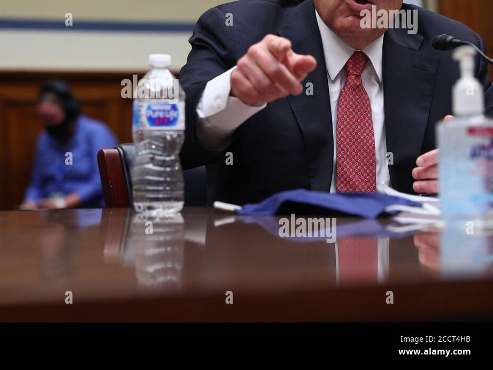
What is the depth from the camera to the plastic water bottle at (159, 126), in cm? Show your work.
Edge pixels: (160, 53), (159, 220)
Actual size across the view: about 27.4 cm
Size in pixels = sqrt((160 - 159)^2 + (220 - 53)^2) = 167 px
Focal length: about 770 px
Depth = focal length * actual size / size in pixels = 770 * 27.4 / 167 = 126.3 cm
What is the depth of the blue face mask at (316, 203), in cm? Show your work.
Edge pixels: (255, 203), (419, 206)
Actual size across the view: about 22.5 cm
Size in pixels = sqrt((419 - 255)^2 + (206 - 203)^2) = 164 px
Depth = focal length * actual size / size in pixels = 770 * 22.5 / 164 = 105.6 cm
